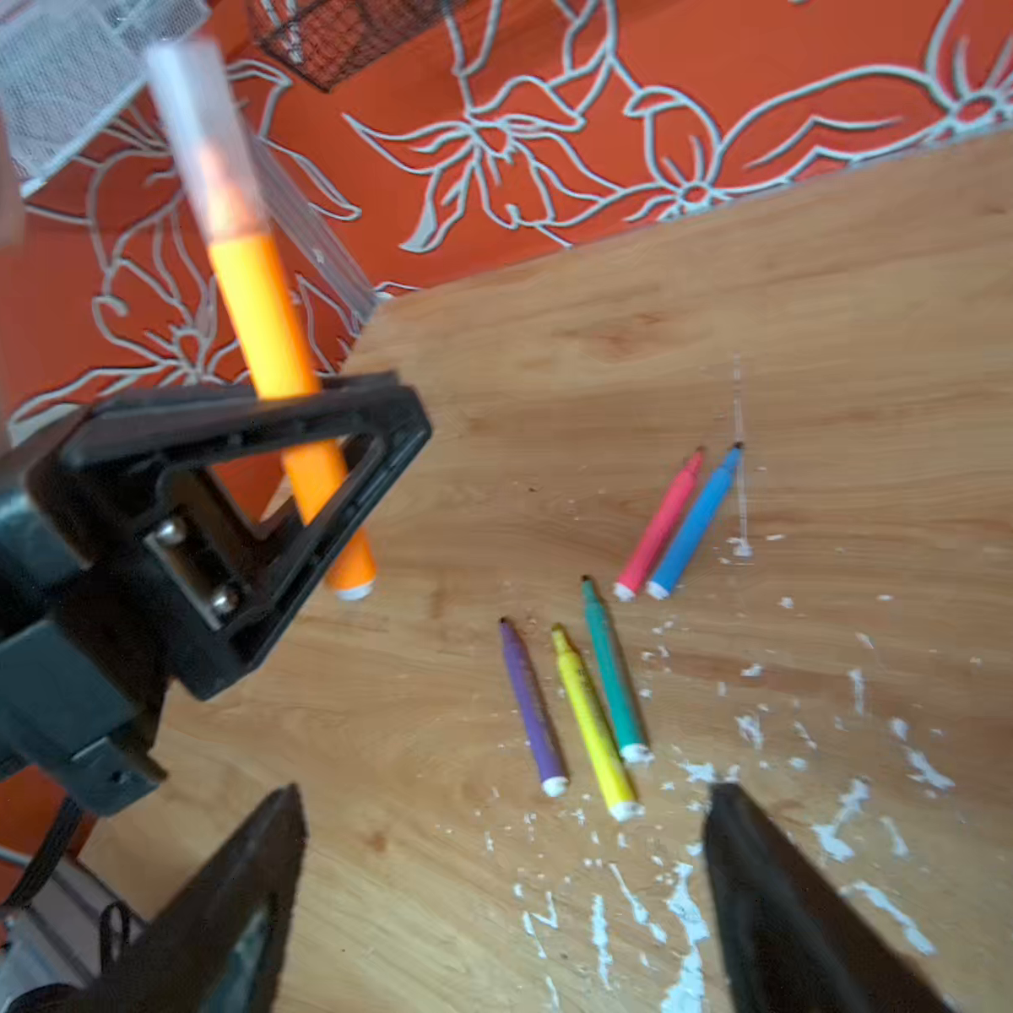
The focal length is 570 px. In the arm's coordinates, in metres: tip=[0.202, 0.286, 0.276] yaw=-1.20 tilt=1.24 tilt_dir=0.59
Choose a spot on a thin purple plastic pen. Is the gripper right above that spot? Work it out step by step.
Thin purple plastic pen: at (521, 673)
Where the gripper would land: (799, 939)
Offset right in the image ≈ -0.133 m
Offset up in the image ≈ 0.145 m
Image right, in the arm's axes = (cos(yaw), sin(yaw)) = (cos(-1.20), sin(-1.20)) = (0.362, -0.932)
Image up, in the arm's axes = (-sin(yaw), cos(yaw)) = (0.932, 0.362)
Move = offset right · image right + offset up · image up = -0.133 · (0.362, -0.932) + 0.145 · (0.932, 0.362) = (0.087, 0.176) m
New position = tip + move = (0.202, 0.286) + (0.087, 0.176) = (0.289, 0.462) m
Length of the move = √(0.087² + 0.176²) = 0.196 m
Lined up (within 0.02 m)? 0.196 ≥ 0.02, so no
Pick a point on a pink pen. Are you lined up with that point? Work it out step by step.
Pink pen: at (673, 504)
Where the gripper would land: (799, 939)
Offset right in the image ≈ -0.006 m
Offset up in the image ≈ 0.234 m
Image right, in the arm's axes = (cos(yaw), sin(yaw)) = (cos(-1.20), sin(-1.20)) = (0.362, -0.932)
Image up, in the arm's axes = (-sin(yaw), cos(yaw)) = (0.932, 0.362)
Move = offset right · image right + offset up · image up = -0.006 · (0.362, -0.932) + 0.234 · (0.932, 0.362) = (0.216, 0.090) m
New position = tip + move = (0.202, 0.286) + (0.216, 0.090) = (0.418, 0.376) m
Length of the move = √(0.216² + 0.090²) = 0.234 m
Lined up (within 0.02 m)? 0.234 ≥ 0.02, so no
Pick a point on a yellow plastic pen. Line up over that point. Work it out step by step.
Yellow plastic pen: at (583, 701)
Where the gripper would land: (799, 939)
Offset right in the image ≈ -0.088 m
Offset up in the image ≈ 0.117 m
Image right, in the arm's axes = (cos(yaw), sin(yaw)) = (cos(-1.20), sin(-1.20)) = (0.362, -0.932)
Image up, in the arm's axes = (-sin(yaw), cos(yaw)) = (0.932, 0.362)
Move = offset right · image right + offset up · image up = -0.088 · (0.362, -0.932) + 0.117 · (0.932, 0.362) = (0.077, 0.124) m
New position = tip + move = (0.202, 0.286) + (0.077, 0.124) = (0.279, 0.410) m
Length of the move = √(0.077² + 0.124²) = 0.146 m
Lined up before moving (within 0.02 m)? 0.146 ≥ 0.02, so no
